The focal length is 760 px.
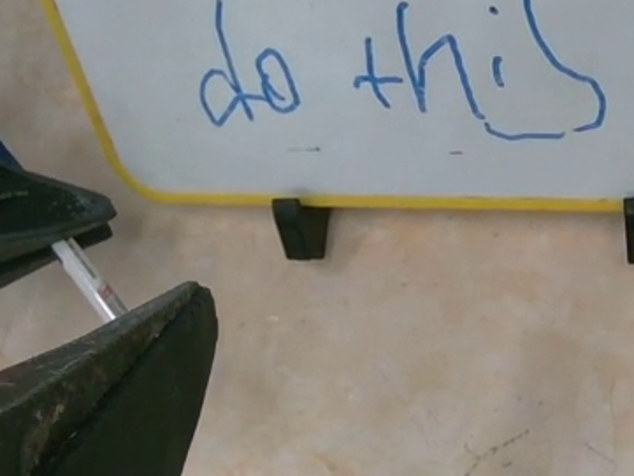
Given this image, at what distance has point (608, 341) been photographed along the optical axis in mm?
311

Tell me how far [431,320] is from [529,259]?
5.3 cm

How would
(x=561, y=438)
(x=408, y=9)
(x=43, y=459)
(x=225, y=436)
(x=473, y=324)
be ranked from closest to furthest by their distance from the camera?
(x=43, y=459)
(x=408, y=9)
(x=561, y=438)
(x=473, y=324)
(x=225, y=436)

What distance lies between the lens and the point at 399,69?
0.987ft

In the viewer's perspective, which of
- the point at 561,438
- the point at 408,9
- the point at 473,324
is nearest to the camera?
the point at 408,9

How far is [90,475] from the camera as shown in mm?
105

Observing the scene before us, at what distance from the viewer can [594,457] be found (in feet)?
0.981

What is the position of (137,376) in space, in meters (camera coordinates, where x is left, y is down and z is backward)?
(0.025, 0.020, -0.118)

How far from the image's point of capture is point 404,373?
0.341m

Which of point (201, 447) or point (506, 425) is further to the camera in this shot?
point (201, 447)

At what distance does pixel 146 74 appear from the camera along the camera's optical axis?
1.150 ft

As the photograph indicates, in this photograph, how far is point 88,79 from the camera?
36.4cm

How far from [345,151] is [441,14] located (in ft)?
0.261

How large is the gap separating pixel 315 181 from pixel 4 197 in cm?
12.8

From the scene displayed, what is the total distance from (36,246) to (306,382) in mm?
129

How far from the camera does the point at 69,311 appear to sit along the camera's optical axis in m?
0.420

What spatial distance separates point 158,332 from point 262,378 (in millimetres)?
247

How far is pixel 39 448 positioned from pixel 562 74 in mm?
236

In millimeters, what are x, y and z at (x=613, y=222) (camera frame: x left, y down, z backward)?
(-133, -7, -325)

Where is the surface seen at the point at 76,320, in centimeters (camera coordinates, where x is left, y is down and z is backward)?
(11.8, 4.1, -41.7)

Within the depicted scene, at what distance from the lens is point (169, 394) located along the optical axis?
0.426ft

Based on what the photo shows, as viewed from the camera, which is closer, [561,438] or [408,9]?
[408,9]

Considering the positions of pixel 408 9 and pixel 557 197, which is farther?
pixel 557 197
